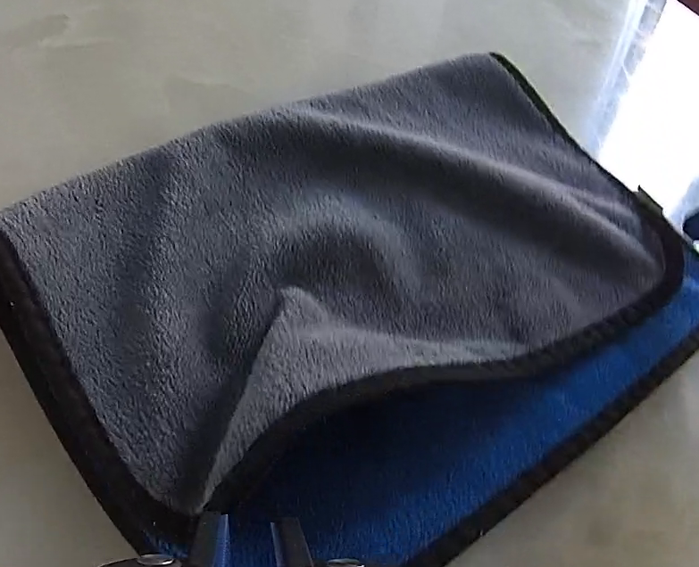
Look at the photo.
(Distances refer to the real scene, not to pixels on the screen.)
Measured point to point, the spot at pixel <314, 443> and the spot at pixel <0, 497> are 104mm apart.
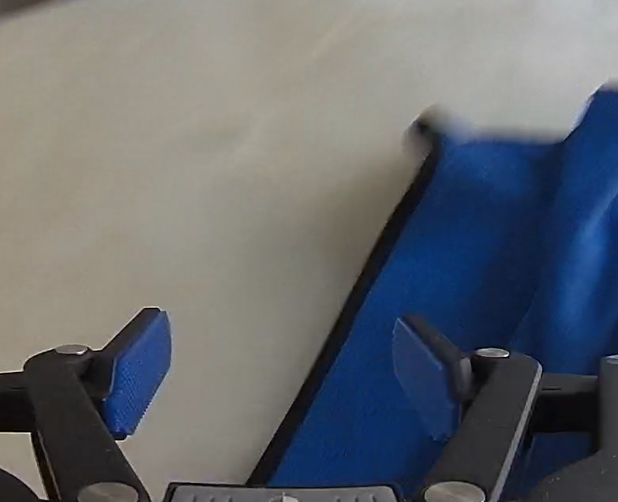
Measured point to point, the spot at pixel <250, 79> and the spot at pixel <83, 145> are 132mm apart.
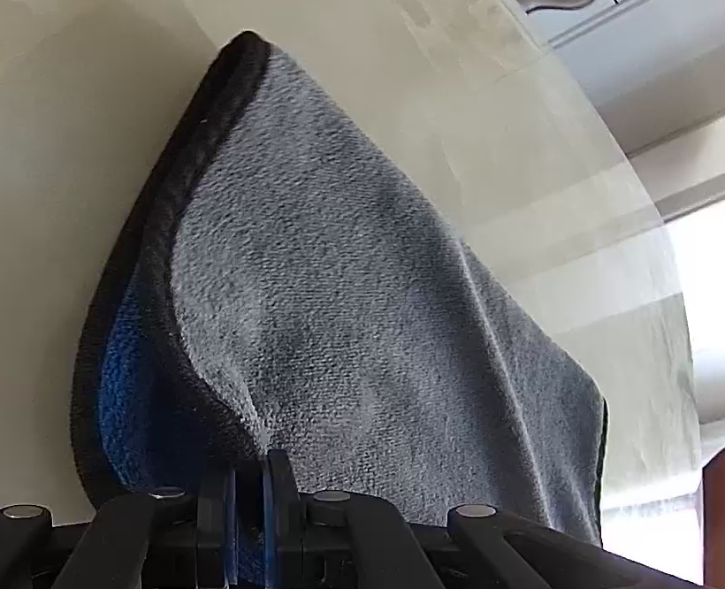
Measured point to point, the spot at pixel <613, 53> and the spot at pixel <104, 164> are 1417mm apart.
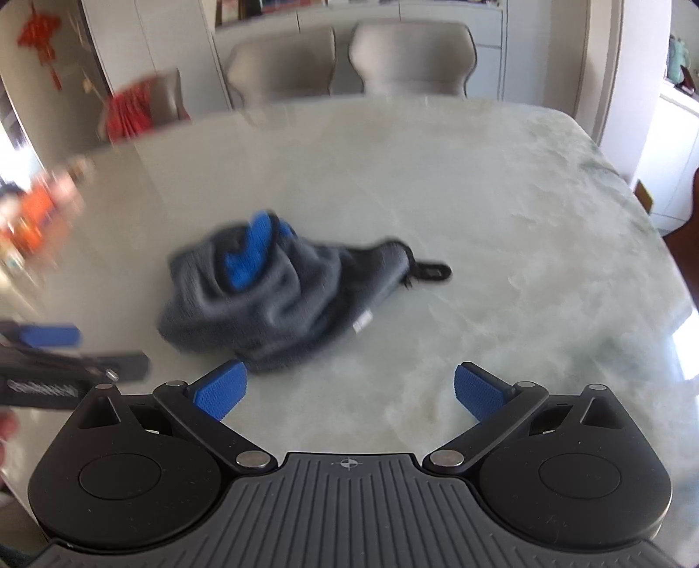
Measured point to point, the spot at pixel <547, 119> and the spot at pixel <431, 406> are 593mm apart.
